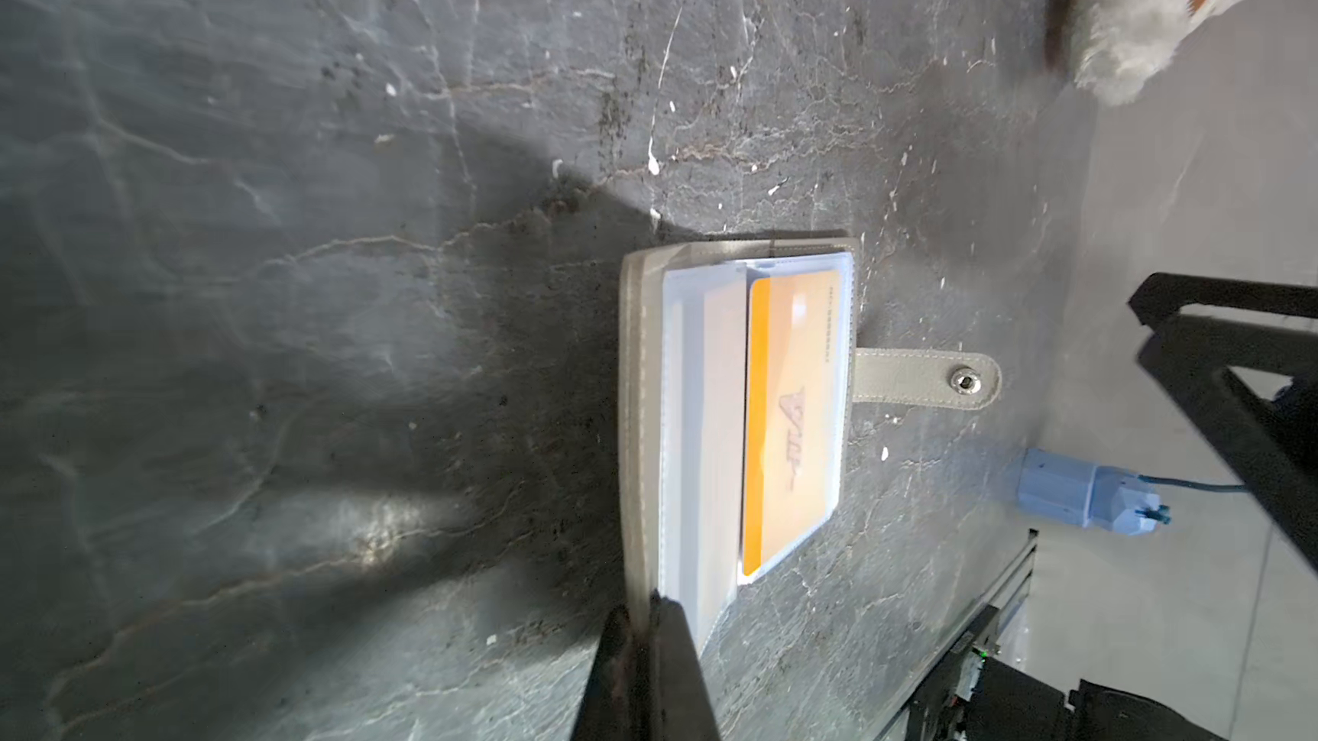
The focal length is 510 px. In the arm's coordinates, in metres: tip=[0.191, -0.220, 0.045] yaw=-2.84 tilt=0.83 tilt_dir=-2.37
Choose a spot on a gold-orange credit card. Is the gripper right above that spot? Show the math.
Gold-orange credit card: pixel (791, 421)
Going straight down, the gripper lands at: (544, 570)
Offset right in the image ≈ 0.082 m
Offset up in the image ≈ 0.022 m
Image right, in the arm's axes = (cos(yaw), sin(yaw)) = (cos(-2.84), sin(-2.84)) = (-0.955, -0.297)
Image up, in the arm's axes = (-sin(yaw), cos(yaw)) = (0.297, -0.955)
Move = offset right × image right + offset up × image up = 0.082 × (-0.955, -0.297) + 0.022 × (0.297, -0.955) = (-0.072, -0.045) m
Target = tip + move = (0.191, -0.220) + (-0.072, -0.045) = (0.119, -0.265) m
Distance to move = √((-0.072)² + (-0.045)²) = 0.085 m
Lined up (within 0.02 m)? 0.085 ≥ 0.02, so no
